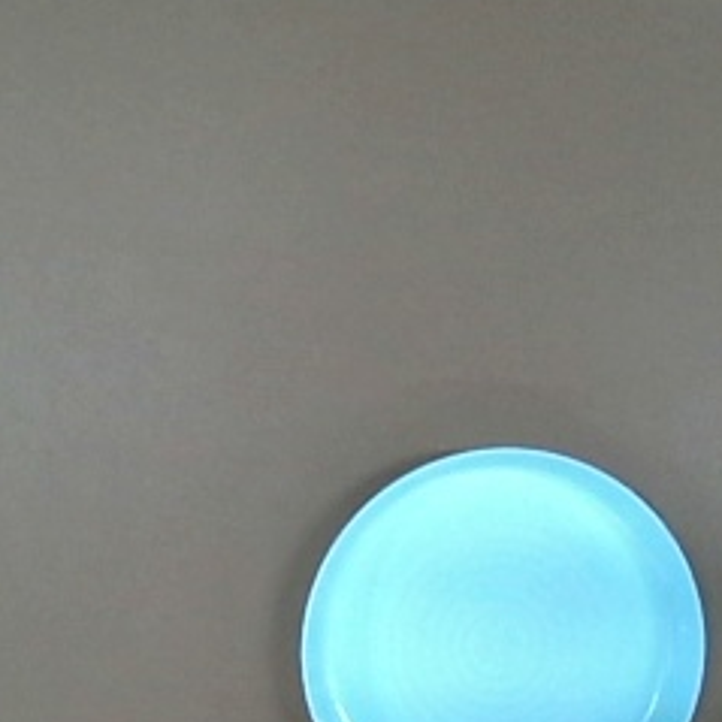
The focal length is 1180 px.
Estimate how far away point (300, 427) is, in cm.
54.4
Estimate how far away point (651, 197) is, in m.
0.545
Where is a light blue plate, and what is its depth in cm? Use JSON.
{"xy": [506, 620], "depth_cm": 54.9}
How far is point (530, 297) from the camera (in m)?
0.545
